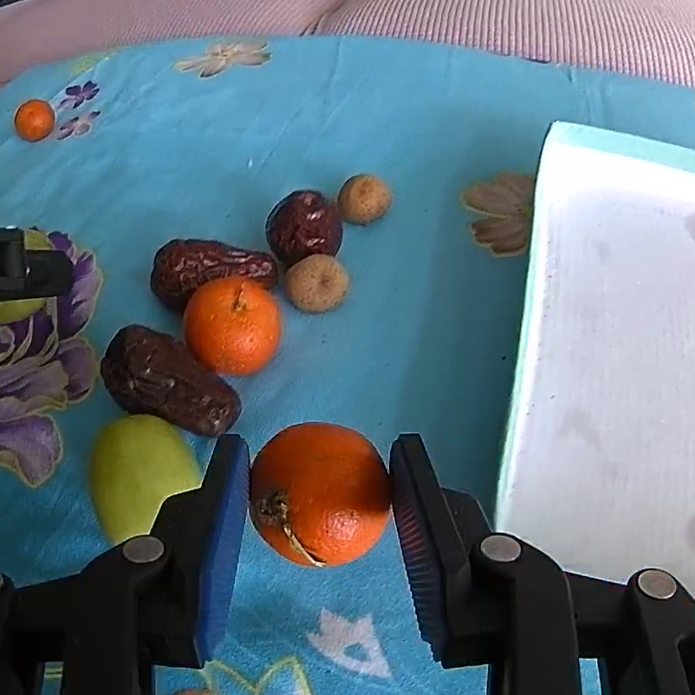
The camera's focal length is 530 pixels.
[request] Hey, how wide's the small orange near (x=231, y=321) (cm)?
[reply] 3.8 cm.
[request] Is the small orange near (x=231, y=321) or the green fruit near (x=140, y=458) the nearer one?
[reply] The green fruit.
